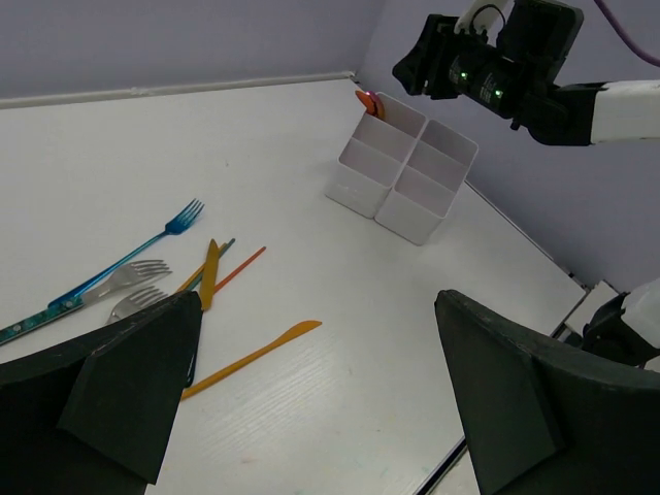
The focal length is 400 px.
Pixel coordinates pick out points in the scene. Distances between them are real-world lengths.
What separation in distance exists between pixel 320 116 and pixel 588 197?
0.533 m

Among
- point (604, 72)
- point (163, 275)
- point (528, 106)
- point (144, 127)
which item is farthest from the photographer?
point (604, 72)

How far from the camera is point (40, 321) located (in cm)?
38.4

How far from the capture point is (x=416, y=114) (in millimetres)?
662

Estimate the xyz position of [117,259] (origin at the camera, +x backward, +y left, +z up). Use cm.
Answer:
(-46.3, 24.9, -0.7)

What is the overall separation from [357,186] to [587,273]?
50.9 cm

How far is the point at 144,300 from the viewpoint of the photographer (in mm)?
441

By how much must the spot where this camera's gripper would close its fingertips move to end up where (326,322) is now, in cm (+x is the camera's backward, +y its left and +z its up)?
(-35.6, 0.2, -7.0)

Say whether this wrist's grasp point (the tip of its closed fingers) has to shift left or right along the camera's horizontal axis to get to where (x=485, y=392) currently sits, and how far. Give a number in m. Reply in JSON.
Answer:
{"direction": "right", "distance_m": 0.045}

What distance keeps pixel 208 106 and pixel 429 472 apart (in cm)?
65.3

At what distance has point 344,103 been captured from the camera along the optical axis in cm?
88.7

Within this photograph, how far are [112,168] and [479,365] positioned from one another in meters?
0.574

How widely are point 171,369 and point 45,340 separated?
0.349 m

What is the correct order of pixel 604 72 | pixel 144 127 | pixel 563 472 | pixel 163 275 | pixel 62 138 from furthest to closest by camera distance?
pixel 604 72, pixel 144 127, pixel 62 138, pixel 163 275, pixel 563 472

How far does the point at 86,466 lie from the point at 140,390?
23 mm

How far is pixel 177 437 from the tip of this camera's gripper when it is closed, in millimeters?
301

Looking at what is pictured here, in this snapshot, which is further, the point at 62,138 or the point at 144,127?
the point at 144,127

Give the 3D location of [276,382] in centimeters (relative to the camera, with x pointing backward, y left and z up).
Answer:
(-43.5, 6.0, -13.9)

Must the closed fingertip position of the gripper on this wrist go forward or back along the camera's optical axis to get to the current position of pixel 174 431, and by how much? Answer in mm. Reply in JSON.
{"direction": "forward", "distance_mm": 222}

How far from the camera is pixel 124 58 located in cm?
64.0

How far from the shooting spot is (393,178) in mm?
641

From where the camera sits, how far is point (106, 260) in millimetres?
457

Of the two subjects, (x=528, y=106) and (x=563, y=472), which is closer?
(x=563, y=472)

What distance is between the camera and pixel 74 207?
19.13 inches

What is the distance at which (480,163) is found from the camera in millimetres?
869

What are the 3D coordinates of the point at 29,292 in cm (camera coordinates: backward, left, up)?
(-40.5, 30.8, -3.9)

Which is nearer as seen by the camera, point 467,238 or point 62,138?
point 62,138
